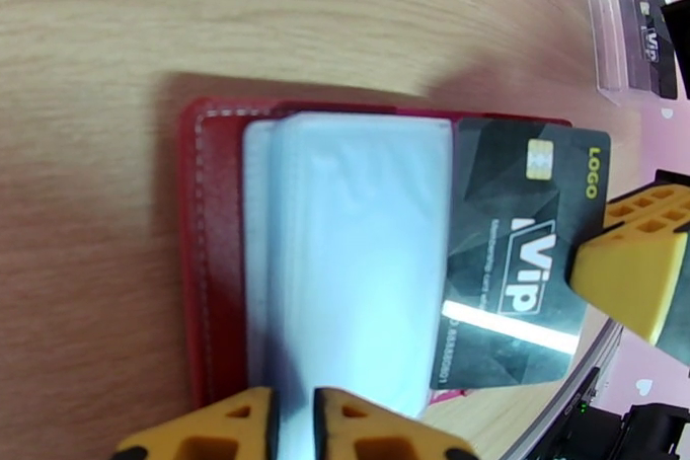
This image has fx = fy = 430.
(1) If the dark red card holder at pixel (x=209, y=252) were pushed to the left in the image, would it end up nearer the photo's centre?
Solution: no
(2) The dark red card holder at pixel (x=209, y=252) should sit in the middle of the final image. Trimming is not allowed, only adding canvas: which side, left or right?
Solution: left
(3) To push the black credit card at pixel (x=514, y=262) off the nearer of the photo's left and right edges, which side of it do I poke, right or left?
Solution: left
